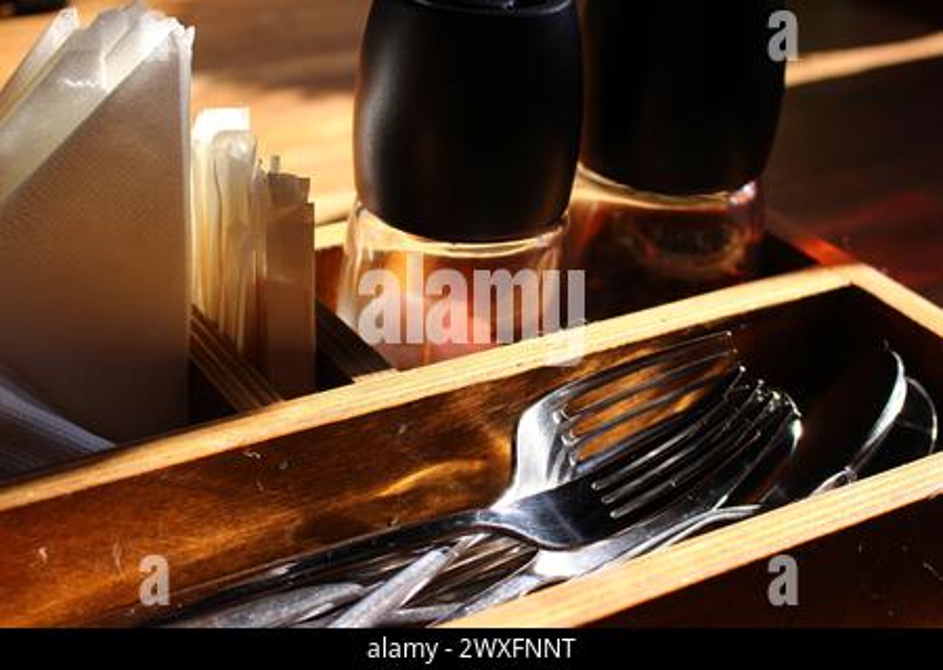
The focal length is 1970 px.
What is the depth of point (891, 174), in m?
0.735
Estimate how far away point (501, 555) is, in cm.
50.4
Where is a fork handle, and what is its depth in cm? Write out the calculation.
Position in the image: (355, 555)
Edge pixels: (179, 610), (497, 514)
Size in the image = sqrt((497 - 179)^2 + (610 - 514)^2) = 332 px
Real size ≈ 8.0 cm
Distance = focal length * real size / size in the image = 1970 * 8.0 / 332 = 47.5 cm
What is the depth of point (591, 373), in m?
0.543
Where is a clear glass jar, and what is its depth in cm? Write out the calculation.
Position in the image: (447, 289)
Edge pixels: (338, 289), (560, 292)
Size in the image = sqrt((560 - 338)^2 + (292 - 289)^2) = 222 px
Real size ≈ 6.2 cm
Distance = focal length * real size / size in the image = 1970 * 6.2 / 222 = 55.0 cm
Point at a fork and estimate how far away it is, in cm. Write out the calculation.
Position in the image: (545, 451)
Edge pixels: (202, 606), (734, 350)
Size in the image = sqrt((734 - 202)^2 + (606 - 350)^2) = 590 px
Real size ≈ 15.8 cm
Distance = focal length * real size / size in the image = 1970 * 15.8 / 590 = 52.8 cm
